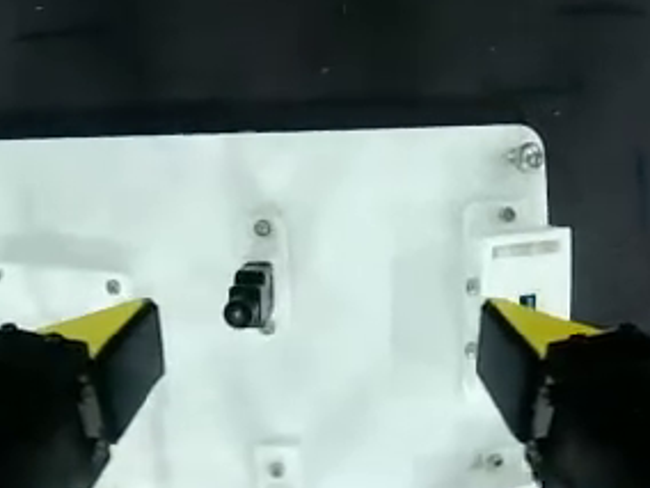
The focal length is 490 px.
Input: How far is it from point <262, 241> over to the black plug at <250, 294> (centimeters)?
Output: Roughly 3.6 centimeters in a straight line.
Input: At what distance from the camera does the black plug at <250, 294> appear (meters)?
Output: 0.118 meters, roughly.
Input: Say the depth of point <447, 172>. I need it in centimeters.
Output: 15.0 centimeters from the camera.
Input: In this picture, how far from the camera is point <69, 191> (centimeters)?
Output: Roughly 15.1 centimeters from the viewpoint.
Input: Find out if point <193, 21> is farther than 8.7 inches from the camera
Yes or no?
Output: No.
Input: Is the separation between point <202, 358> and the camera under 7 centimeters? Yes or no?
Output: No.
